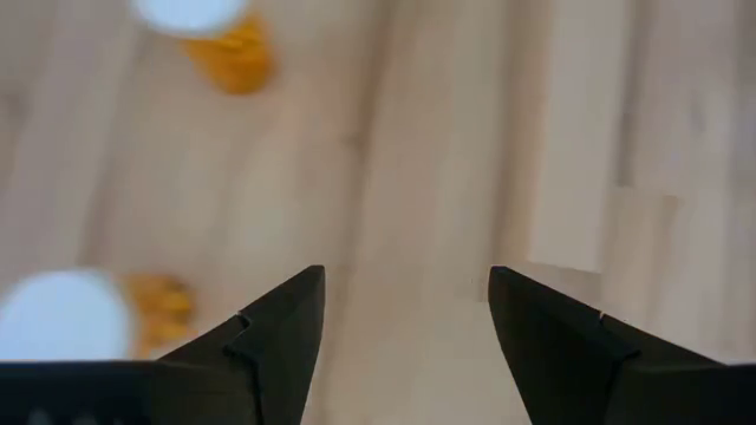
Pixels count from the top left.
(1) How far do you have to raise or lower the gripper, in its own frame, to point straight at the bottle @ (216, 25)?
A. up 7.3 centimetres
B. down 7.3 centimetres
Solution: A
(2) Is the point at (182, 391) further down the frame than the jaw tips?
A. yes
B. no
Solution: A
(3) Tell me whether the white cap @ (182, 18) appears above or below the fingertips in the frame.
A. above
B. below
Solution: A
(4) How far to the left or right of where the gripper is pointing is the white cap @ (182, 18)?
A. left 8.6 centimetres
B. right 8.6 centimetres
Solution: A
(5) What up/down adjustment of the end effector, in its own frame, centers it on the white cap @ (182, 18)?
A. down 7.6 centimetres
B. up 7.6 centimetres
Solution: B
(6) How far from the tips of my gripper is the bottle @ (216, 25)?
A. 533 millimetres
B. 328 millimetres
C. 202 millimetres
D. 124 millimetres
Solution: D
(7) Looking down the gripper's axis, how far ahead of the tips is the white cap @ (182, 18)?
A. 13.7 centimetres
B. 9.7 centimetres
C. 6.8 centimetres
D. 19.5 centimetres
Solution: C
